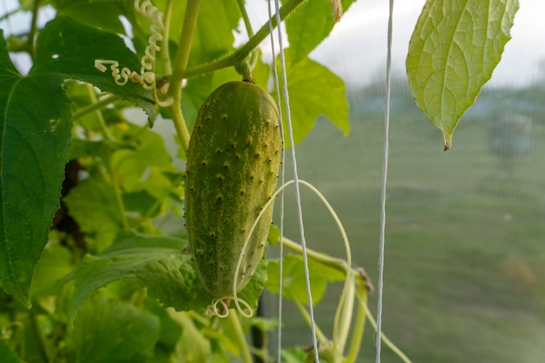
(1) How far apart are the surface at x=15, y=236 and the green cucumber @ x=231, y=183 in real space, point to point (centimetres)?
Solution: 10.5
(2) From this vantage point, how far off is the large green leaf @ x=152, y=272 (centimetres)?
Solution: 44.6
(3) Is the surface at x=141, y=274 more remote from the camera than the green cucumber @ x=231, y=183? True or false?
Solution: true
